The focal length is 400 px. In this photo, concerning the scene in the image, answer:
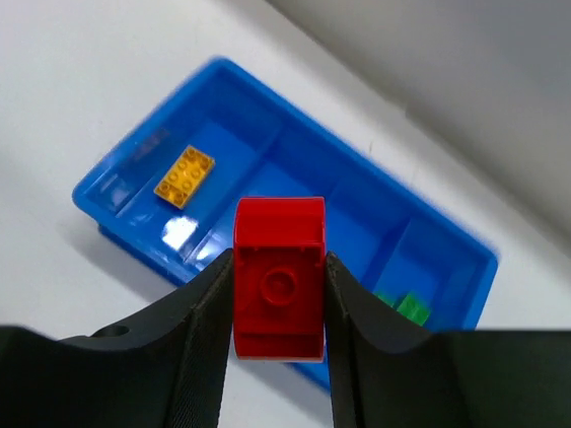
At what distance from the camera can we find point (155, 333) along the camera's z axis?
75 mm

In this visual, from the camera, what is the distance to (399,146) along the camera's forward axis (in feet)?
1.67

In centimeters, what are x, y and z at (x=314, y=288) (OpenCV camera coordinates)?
(1.0, 2.5, 13.2)

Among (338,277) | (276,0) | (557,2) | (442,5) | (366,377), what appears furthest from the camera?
(276,0)

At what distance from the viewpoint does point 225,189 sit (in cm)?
43.0

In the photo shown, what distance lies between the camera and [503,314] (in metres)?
0.46

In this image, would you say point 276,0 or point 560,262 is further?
point 276,0

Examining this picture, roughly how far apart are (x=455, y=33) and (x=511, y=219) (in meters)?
0.24

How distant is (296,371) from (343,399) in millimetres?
320

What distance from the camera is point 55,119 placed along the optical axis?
422mm

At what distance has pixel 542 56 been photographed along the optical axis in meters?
0.39

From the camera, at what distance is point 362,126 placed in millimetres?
506

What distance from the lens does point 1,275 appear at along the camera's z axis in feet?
1.18

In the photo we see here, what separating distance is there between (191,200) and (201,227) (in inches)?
1.24

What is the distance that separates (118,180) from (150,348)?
1.048 feet

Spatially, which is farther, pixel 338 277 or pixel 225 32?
pixel 225 32

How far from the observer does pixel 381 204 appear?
0.42 metres

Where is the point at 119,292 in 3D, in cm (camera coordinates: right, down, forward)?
(-15.6, 7.4, 37.7)

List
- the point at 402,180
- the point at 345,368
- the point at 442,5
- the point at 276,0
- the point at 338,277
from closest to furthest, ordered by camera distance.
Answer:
the point at 345,368, the point at 338,277, the point at 442,5, the point at 402,180, the point at 276,0

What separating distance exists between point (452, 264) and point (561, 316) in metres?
0.17

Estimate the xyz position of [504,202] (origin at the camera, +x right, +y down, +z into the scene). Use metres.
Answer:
(0.289, -0.015, 0.513)

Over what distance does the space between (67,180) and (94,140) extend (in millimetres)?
51

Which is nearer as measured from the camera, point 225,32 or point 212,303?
point 212,303
